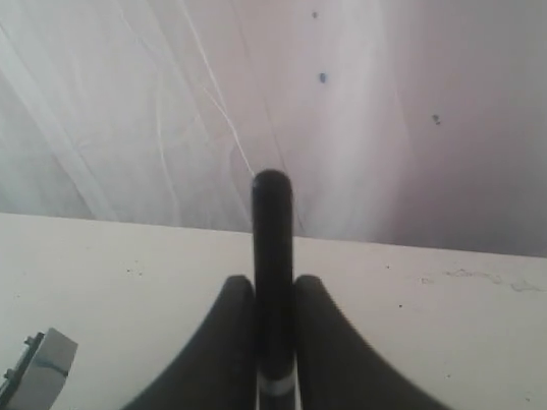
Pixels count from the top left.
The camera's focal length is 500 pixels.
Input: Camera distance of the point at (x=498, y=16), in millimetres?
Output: 395 mm
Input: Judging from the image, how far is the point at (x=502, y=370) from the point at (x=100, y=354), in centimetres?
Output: 35.3 cm
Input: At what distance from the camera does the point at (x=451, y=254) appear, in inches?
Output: 18.4 in
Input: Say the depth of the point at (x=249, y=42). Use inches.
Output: 20.7 in
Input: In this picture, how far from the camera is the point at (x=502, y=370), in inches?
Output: 14.4 in
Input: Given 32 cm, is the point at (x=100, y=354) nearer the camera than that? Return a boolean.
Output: false
